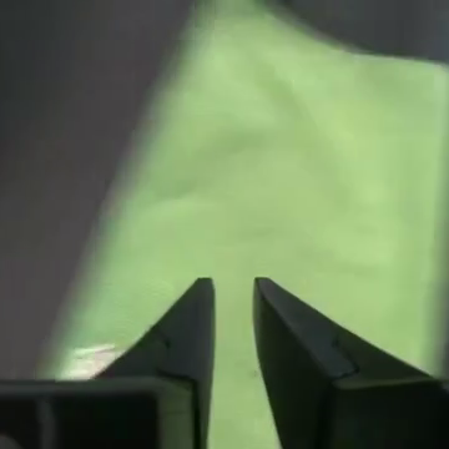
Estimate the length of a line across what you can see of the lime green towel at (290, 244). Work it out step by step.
Real size ≈ 21.2 cm
Opposite edges: (115, 188), (446, 294)
Apparent size = sqrt((446 - 115)^2 + (294 - 188)^2) = 348 px
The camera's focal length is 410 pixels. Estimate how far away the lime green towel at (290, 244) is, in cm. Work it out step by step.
Distance = focal length * real size / apparent size = 410 * 21.2 / 348 = 25.0 cm
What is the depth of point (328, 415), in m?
0.060
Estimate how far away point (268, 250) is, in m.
0.236
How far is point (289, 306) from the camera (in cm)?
8.7
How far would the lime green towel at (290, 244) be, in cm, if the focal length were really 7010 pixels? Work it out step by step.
Distance = focal length * real size / apparent size = 7010 * 21.2 / 348 = 427.0 cm
